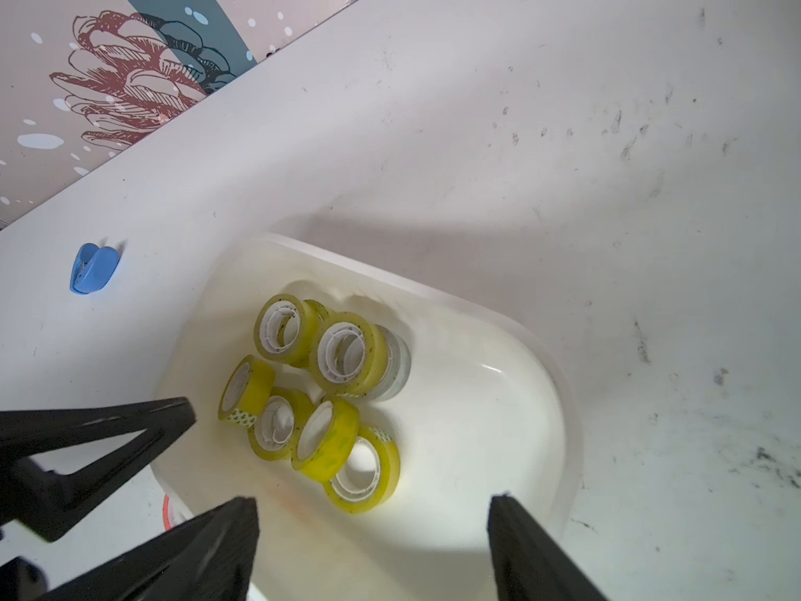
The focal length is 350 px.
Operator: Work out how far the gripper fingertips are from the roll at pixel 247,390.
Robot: ~17.5 cm
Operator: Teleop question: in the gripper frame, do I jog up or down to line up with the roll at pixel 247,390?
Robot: down
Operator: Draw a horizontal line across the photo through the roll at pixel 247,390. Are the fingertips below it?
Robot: yes
